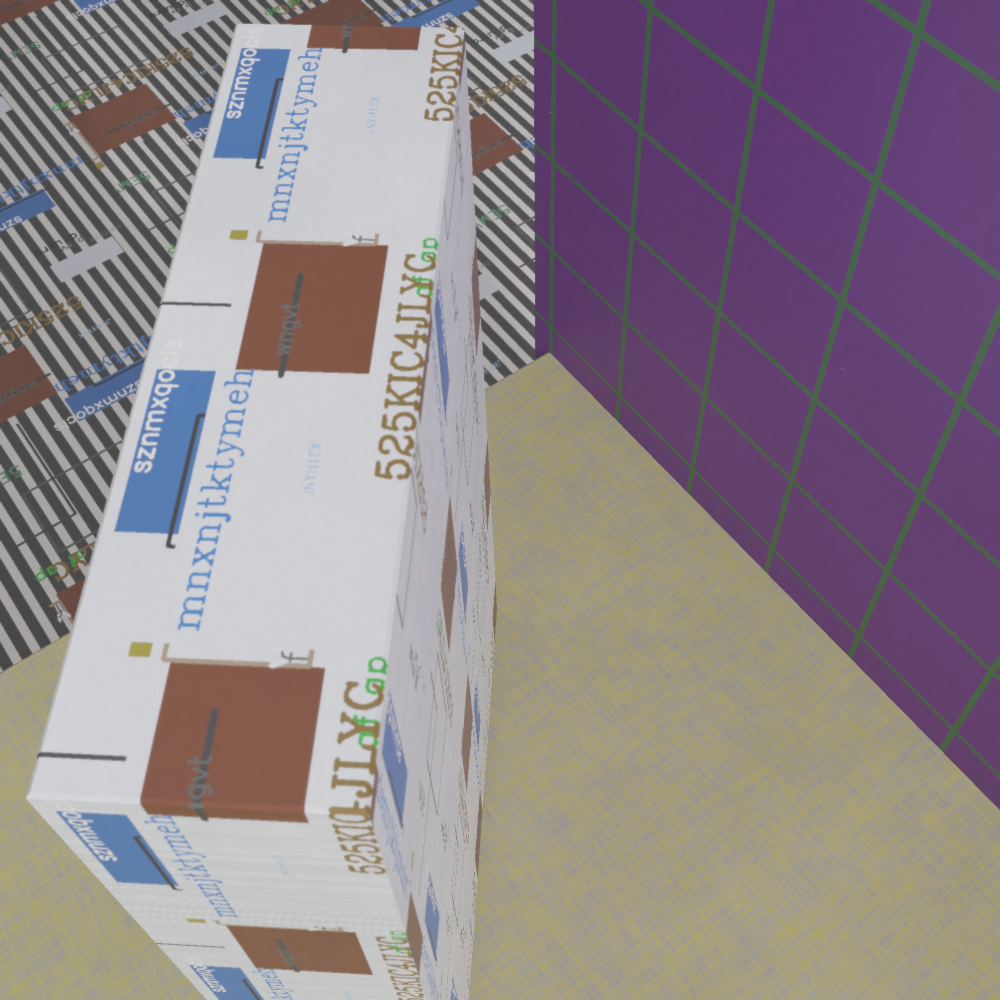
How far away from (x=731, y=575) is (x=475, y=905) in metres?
0.180

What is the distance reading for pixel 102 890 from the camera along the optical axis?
0.501 metres

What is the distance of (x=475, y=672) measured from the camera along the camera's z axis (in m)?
0.444

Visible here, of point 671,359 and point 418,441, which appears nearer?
point 418,441

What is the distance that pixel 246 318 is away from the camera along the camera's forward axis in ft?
0.880

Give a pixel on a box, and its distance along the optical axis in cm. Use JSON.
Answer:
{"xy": [299, 547], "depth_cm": 23.8}

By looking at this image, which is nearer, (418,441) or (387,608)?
(387,608)

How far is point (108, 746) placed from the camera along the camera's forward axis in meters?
0.217

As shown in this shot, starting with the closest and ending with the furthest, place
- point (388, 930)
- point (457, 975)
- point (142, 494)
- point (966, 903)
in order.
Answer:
point (142, 494), point (388, 930), point (457, 975), point (966, 903)

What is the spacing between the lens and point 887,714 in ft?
1.746

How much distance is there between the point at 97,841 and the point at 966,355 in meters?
0.282

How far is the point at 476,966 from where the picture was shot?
0.482 metres

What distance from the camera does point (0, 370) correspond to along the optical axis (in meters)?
1.767

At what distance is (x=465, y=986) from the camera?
1.488 feet

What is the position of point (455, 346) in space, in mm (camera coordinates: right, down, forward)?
(-11, -38, 327)

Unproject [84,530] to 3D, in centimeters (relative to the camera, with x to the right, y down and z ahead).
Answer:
(-51.3, 3.8, 162.2)

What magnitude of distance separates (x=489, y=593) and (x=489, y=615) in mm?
10

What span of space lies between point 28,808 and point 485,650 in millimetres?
194
